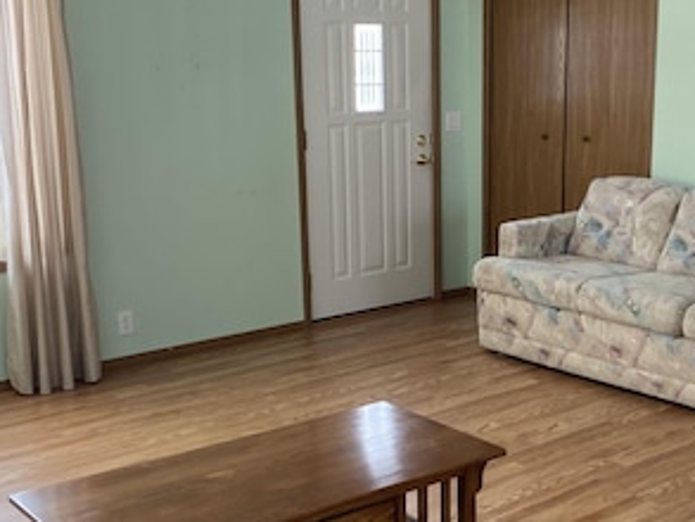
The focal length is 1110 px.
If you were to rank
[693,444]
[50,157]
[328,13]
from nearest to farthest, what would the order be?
[693,444] → [50,157] → [328,13]

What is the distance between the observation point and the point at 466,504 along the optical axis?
3.07m

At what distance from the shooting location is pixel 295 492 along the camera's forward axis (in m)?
2.84

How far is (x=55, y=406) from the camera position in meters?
4.95

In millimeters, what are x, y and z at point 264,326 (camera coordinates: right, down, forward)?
(-441, 354, 6010)

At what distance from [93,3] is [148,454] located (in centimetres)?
214

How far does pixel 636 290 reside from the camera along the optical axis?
475cm

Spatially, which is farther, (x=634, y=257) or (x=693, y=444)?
(x=634, y=257)

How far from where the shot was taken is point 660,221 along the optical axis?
17.4 ft

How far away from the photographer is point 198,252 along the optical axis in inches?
224

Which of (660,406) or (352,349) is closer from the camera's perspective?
(660,406)

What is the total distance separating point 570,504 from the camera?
12.0 ft

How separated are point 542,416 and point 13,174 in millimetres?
2493

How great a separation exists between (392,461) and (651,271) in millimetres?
2597

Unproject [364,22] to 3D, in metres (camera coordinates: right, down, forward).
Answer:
(0.10, -1.31, 6.18)

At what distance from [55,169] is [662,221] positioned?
9.28ft

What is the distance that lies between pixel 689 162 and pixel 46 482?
3.40 meters

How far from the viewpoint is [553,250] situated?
5.64m

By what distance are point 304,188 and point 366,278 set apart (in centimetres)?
71

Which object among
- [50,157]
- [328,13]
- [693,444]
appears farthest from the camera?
[328,13]

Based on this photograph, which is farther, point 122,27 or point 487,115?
point 487,115

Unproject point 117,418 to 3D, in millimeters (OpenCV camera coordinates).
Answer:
(-966, 670, 4757)

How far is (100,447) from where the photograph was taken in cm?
441
